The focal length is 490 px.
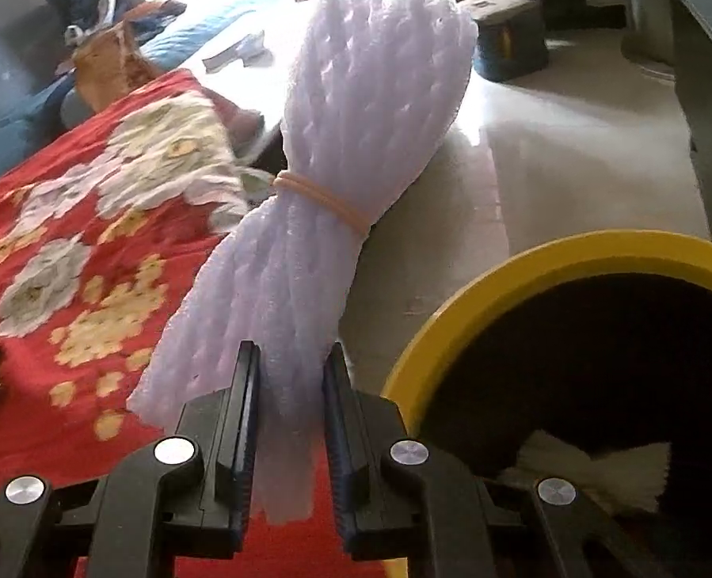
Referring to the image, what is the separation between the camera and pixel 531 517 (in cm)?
6.9

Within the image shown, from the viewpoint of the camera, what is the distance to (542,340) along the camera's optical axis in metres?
0.306

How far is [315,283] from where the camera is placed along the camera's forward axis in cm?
11.0

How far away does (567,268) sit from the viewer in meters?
0.280

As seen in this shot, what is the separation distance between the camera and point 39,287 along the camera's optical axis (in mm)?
327

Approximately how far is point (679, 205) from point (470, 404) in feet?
3.027

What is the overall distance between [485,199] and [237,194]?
888mm

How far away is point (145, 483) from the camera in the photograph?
6.8cm

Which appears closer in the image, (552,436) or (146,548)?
(146,548)

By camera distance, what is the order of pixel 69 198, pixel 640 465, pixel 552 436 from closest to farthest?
pixel 640 465, pixel 552 436, pixel 69 198

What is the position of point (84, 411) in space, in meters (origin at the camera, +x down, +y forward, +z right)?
(0.067, 0.217, -0.137)

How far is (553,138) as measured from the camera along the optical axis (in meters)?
1.202

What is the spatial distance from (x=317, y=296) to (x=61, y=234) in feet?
1.191

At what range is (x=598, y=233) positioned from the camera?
0.279m

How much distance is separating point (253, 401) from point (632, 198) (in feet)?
3.648

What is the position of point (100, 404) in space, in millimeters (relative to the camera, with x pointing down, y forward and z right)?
(62, 217, -126)

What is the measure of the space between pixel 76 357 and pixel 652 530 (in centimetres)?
43.6

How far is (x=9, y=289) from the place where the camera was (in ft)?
1.115

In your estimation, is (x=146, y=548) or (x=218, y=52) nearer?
(x=146, y=548)

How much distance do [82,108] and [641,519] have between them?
6.946 ft

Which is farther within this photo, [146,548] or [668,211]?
[668,211]

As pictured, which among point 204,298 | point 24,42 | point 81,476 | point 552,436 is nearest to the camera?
point 204,298

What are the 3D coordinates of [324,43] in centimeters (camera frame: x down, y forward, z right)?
(-6.3, 11.4, -0.7)
